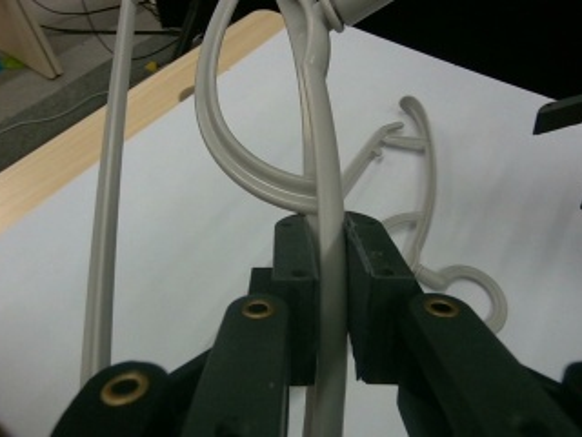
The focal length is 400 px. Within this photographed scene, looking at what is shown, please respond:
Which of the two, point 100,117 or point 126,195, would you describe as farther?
point 100,117

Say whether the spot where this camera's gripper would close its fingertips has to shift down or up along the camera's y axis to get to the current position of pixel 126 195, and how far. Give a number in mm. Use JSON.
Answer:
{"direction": "up", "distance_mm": 30}

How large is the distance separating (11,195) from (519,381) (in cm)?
48.2

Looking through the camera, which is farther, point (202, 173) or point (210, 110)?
point (202, 173)

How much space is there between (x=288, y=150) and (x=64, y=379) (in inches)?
11.80

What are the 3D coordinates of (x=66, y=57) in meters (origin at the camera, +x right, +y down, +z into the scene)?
(-0.953, -0.683, 1.667)

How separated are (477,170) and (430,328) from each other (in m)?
0.42

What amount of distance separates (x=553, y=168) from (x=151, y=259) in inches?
17.33

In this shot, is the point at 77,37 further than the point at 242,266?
Yes

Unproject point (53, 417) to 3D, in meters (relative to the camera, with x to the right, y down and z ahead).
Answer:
(-0.168, 0.141, 0.277)

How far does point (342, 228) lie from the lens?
103 millimetres

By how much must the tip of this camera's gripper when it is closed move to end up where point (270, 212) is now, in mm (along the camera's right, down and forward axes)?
(-31, -14, 280)

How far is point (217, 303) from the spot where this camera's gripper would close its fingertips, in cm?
24.1

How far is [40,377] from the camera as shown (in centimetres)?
29.2

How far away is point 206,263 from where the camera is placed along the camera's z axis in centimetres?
35.7

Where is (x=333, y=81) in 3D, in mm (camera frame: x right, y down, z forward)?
(57, -183, 525)

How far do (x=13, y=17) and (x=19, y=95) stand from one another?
0.28 meters

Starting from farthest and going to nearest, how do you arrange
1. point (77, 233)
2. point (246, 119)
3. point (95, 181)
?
point (246, 119) → point (95, 181) → point (77, 233)

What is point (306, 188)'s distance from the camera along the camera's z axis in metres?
0.11

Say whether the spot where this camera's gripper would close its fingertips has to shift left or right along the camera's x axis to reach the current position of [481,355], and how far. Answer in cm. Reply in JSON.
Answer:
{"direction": "right", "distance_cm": 1.8}

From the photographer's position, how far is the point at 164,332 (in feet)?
1.04

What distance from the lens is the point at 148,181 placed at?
411 mm

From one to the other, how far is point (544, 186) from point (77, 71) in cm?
175.1

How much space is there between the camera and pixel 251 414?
4.8 centimetres

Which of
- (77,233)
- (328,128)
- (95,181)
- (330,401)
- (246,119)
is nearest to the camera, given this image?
(330,401)

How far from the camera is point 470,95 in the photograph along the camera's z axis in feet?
1.70

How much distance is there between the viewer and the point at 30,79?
61.95 inches
